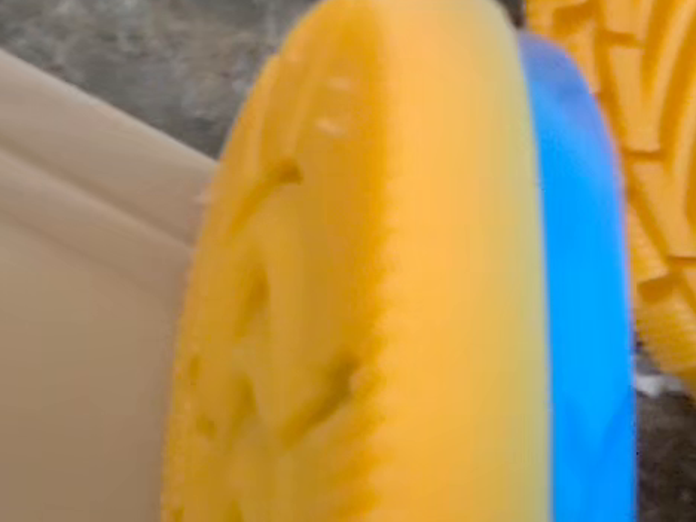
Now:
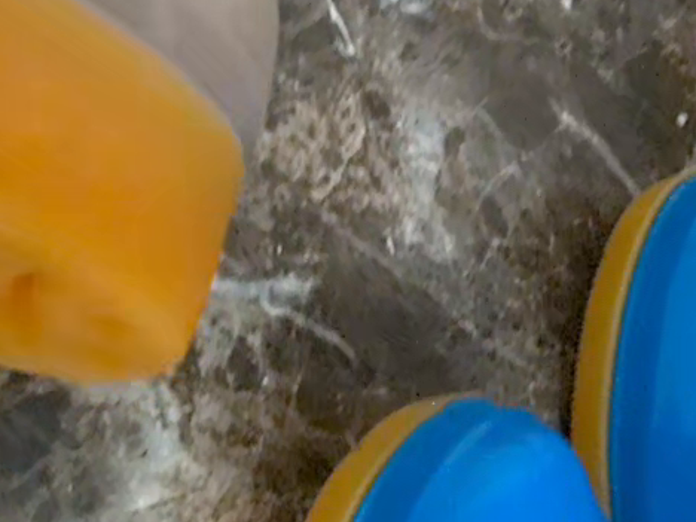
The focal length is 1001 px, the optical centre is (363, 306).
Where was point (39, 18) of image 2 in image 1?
out of view
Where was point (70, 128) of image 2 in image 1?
out of view
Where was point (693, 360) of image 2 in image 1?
out of view
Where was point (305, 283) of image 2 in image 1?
out of view
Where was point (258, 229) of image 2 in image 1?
out of view
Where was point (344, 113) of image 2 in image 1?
out of view
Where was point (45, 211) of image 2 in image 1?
out of view
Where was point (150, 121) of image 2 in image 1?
out of view
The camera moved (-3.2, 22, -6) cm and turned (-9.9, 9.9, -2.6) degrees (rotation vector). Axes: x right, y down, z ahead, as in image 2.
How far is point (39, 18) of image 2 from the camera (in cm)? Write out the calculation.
Same point in image 1: out of view, so can't triangulate
Depth by eye: about 10.7 cm
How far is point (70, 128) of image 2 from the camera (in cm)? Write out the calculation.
Same point in image 1: out of view, so can't triangulate
Depth by eye: about 11.0 cm
